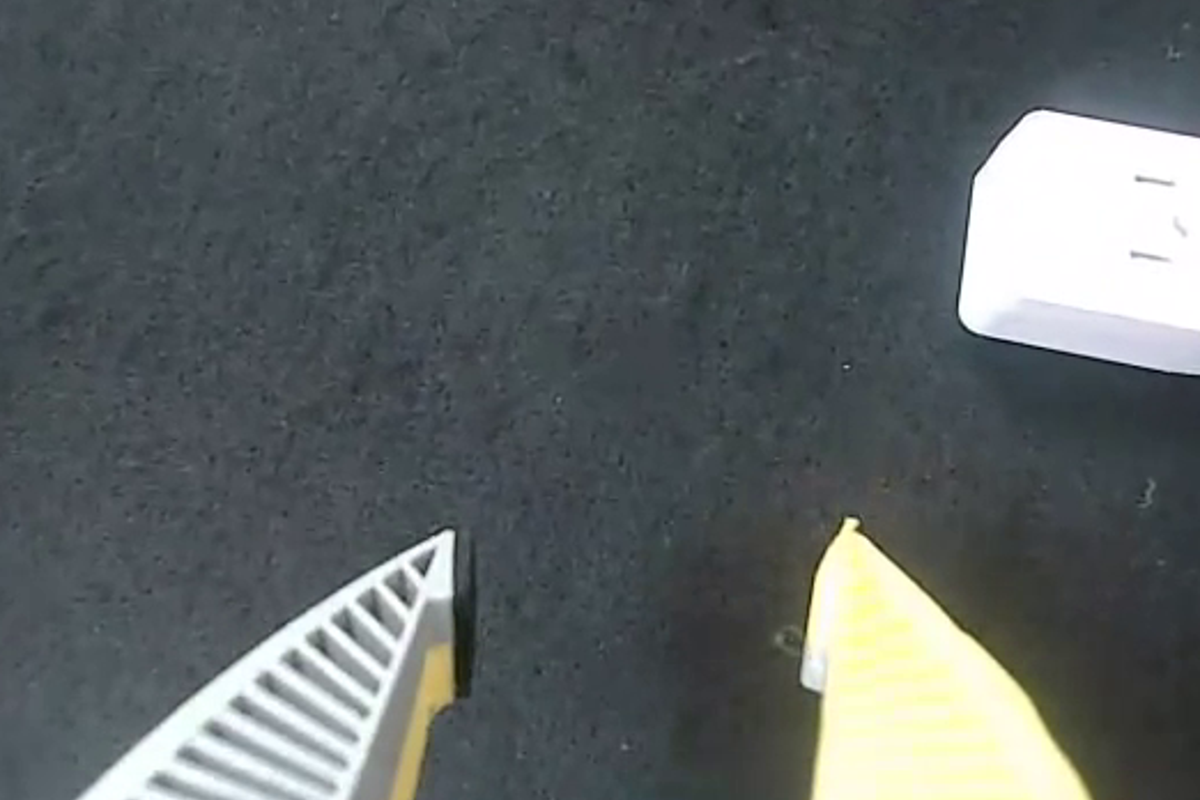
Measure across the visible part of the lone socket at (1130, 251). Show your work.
Real size: about 3.4 cm
Opposite edges: (1111, 362), (1153, 129)
Size in pixels = sqrt((1153 - 1111)^2 + (362 - 129)^2) = 237 px
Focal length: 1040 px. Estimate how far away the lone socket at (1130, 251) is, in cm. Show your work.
Depth = focal length * real size / size in pixels = 1040 * 3.4 / 237 = 14.9 cm
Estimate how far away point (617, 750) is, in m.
0.158
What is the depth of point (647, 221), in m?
0.179
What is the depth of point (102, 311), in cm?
19.2
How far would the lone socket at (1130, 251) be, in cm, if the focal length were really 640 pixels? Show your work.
Depth = focal length * real size / size in pixels = 640 * 3.4 / 237 = 9.2 cm
